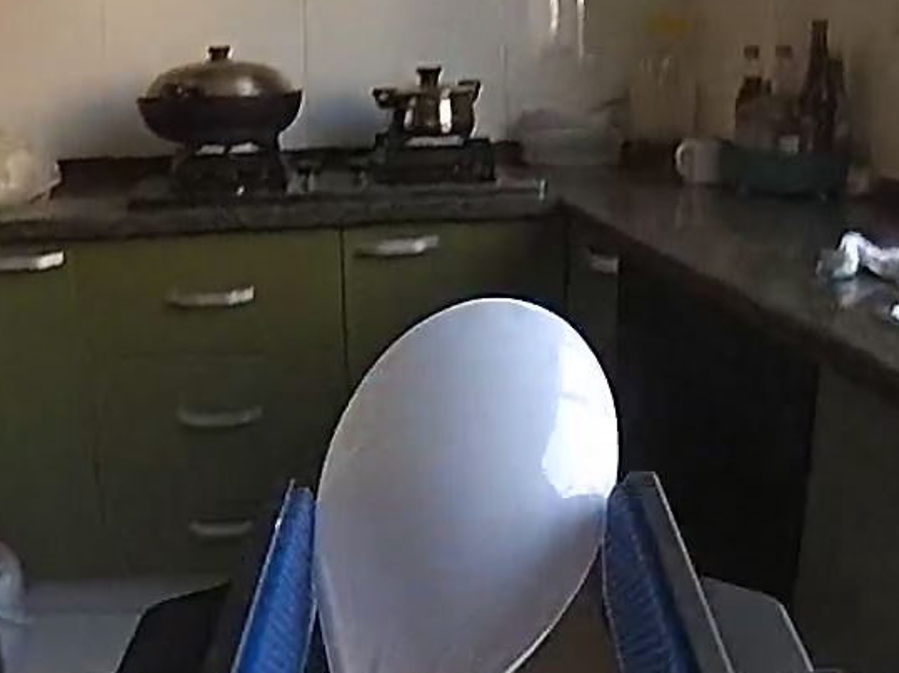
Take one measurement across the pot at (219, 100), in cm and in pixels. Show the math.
True size ≈ 25.2 cm
Opposite edges: (161, 76), (281, 131)
Size in pixels = sqrt((281 - 161)^2 + (131 - 76)^2) = 132 px
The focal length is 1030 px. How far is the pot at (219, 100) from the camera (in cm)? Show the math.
Depth = focal length * true size / size in pixels = 1030 * 25.2 / 132 = 196.6 cm
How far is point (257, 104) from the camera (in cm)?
188.9
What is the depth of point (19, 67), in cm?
213.3
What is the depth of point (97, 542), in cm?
183.3
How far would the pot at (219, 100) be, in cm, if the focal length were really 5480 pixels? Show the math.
Depth = focal length * true size / size in pixels = 5480 * 25.2 / 132 = 1046.2 cm
